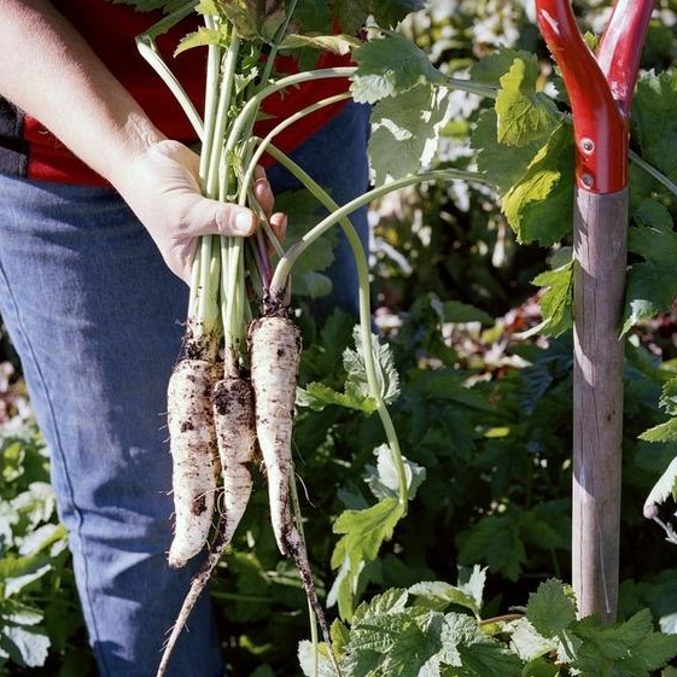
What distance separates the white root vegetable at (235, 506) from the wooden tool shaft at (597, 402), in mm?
About 380 mm, straight-line.
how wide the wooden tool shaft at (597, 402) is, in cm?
4.2 cm
